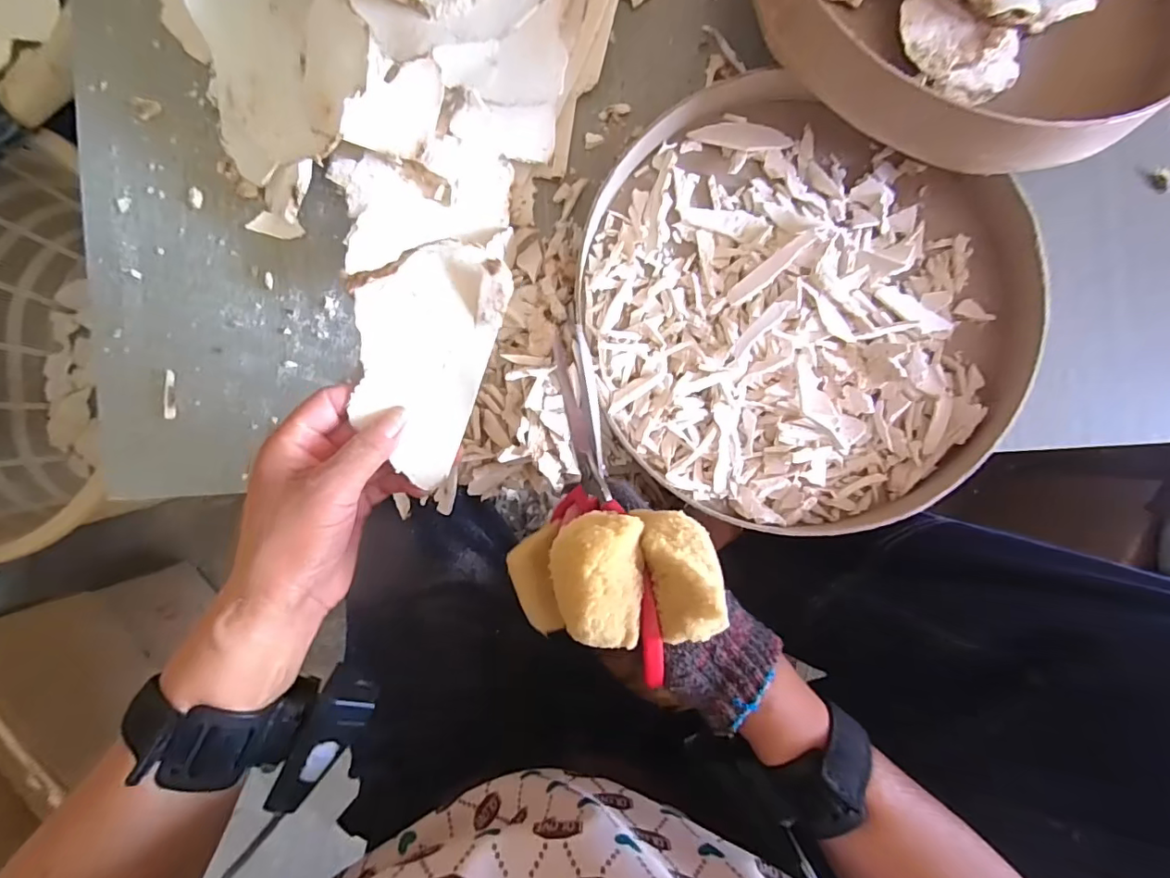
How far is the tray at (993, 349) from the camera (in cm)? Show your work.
Edge pixels: (574, 302), (1048, 302)
True size: about 32.8 cm
Size in pixels = 1048 - 574 = 474 px
Focal length: about 520 px
Distance = focal length * true size / size in pixels = 520 * 32.8 / 474 = 36.0 cm
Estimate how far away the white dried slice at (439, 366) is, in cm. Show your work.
Edge pixels: (470, 245), (395, 471)
True size: about 13.2 cm
Size in pixels = sqrt((470 - 395)^2 + (471 - 245)^2) = 238 px
Distance = focal length * true size / size in pixels = 520 * 13.2 / 238 = 28.8 cm
